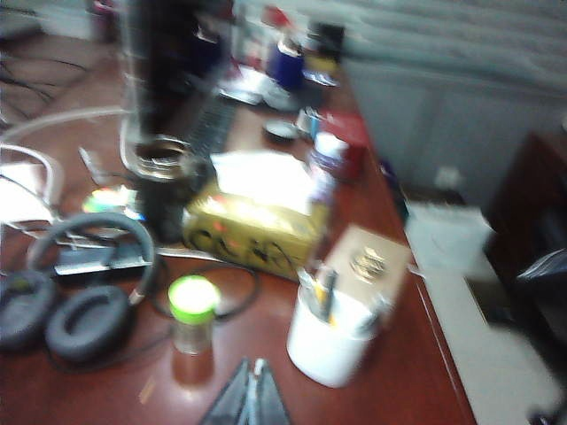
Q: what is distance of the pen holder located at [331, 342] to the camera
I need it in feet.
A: Estimated at 1.4 ft.
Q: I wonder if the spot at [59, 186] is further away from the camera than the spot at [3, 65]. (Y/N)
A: N
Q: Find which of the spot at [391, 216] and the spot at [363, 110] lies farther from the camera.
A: Probably the spot at [363, 110].
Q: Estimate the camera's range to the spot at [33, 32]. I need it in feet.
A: It's roughly 4.6 ft from the lens.
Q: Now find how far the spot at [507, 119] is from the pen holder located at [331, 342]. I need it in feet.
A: Close to 5.1 ft.
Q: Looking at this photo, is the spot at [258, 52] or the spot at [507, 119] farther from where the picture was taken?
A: The spot at [507, 119], it's more distant.
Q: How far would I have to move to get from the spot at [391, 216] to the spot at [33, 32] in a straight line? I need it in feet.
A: The distance is about 4.6 ft.
